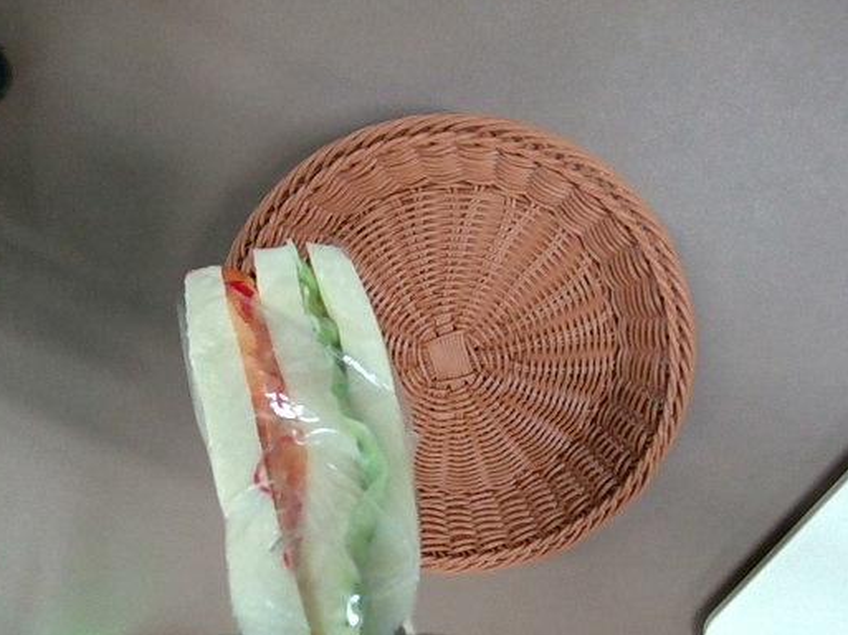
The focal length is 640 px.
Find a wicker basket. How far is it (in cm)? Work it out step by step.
Location: (534, 334)
Opposite edges: (368, 127), (617, 512)
Size in pixels = sqrt((617 - 368)^2 + (512 - 127)^2) = 459 px
Physical size ≈ 27.9 cm
Distance = focal length * physical size / size in pixels = 640 * 27.9 / 459 = 38.9 cm
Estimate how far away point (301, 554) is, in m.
0.112
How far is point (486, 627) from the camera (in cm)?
53.8
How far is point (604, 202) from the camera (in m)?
0.344
